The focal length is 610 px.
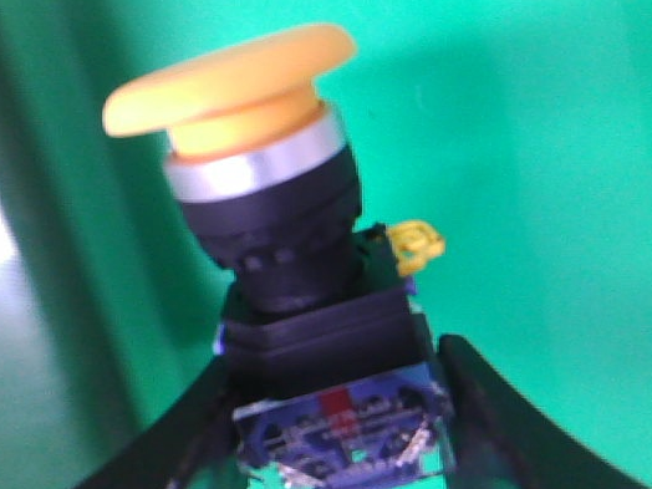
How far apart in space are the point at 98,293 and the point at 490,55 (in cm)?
13.3

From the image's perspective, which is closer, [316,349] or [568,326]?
[316,349]

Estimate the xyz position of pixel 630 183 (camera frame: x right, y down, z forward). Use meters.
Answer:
(0.095, -0.019, 0.187)

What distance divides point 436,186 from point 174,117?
0.12 meters

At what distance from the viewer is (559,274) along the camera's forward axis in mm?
193

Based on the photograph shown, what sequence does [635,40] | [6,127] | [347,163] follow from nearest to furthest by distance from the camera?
[347,163], [6,127], [635,40]

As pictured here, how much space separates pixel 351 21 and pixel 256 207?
0.11 metres

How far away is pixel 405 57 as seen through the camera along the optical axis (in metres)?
0.18

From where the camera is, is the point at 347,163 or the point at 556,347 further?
the point at 556,347

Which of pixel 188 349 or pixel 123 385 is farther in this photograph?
pixel 188 349

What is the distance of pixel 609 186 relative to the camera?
0.615ft

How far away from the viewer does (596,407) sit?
0.20 metres

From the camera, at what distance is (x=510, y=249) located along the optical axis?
0.19m

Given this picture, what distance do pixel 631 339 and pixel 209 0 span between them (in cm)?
16.8

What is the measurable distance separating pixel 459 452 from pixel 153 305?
12.6cm

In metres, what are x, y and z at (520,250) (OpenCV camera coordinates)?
(0.062, 0.002, 0.192)

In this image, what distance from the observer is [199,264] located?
19.5 centimetres

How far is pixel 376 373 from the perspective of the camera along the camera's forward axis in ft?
0.31

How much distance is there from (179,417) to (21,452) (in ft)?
0.28

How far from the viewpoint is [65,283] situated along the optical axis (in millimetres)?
162

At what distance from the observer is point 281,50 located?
0.279ft

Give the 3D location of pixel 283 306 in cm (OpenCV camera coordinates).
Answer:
(-0.7, 1.0, 9.5)

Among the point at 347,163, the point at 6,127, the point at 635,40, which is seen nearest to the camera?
the point at 347,163
